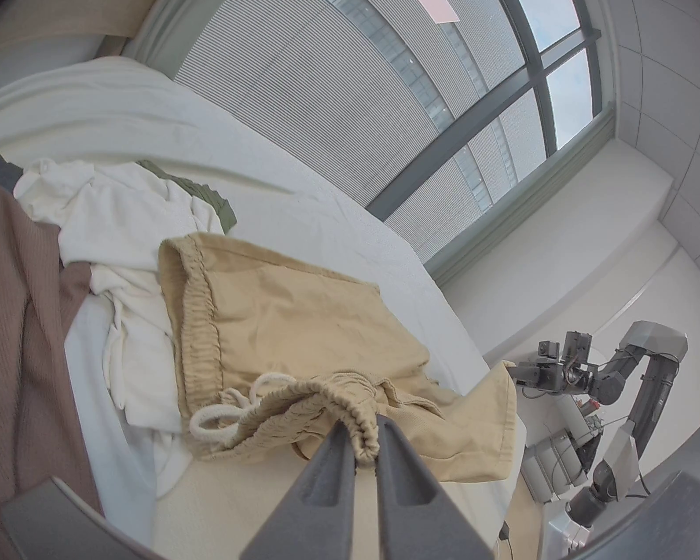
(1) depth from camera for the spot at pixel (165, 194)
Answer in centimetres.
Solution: 22.1 cm.
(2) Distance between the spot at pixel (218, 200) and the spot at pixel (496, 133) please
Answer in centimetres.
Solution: 176.9 cm.
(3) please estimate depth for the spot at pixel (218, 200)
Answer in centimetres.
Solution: 29.1 cm.
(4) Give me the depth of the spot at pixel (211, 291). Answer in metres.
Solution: 0.170 m.
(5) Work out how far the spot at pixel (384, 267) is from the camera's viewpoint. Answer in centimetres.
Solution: 76.5 cm.
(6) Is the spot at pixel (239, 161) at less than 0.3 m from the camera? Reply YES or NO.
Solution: NO.
